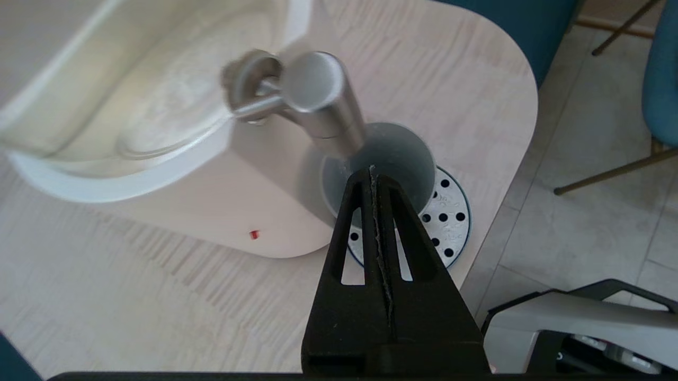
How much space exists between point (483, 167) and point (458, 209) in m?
0.084

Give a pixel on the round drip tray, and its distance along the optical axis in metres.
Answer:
(449, 222), 0.326 metres

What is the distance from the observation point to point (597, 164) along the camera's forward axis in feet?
3.375

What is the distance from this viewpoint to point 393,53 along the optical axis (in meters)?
0.463

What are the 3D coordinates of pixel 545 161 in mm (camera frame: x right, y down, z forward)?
(642, -97, 1069)

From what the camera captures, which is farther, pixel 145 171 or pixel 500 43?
pixel 500 43

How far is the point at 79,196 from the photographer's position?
177 mm

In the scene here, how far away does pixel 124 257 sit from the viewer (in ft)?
1.528

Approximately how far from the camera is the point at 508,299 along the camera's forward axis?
991 mm

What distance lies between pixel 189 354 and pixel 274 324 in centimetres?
11.1

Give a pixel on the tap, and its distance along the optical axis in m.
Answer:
(317,106), 0.131 m

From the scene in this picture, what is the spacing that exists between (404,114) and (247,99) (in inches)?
11.80

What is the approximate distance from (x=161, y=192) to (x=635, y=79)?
4.589ft

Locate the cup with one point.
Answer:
(395,158)

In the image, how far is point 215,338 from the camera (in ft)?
1.294

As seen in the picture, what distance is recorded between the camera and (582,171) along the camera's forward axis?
103.5 centimetres

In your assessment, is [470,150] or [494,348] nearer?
[470,150]

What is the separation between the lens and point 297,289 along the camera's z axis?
1.272 feet

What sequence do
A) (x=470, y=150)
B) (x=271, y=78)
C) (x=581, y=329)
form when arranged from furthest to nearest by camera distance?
1. (x=581, y=329)
2. (x=470, y=150)
3. (x=271, y=78)

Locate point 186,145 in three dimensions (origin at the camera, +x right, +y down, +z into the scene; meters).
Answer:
(-0.079, -0.024, 0.177)
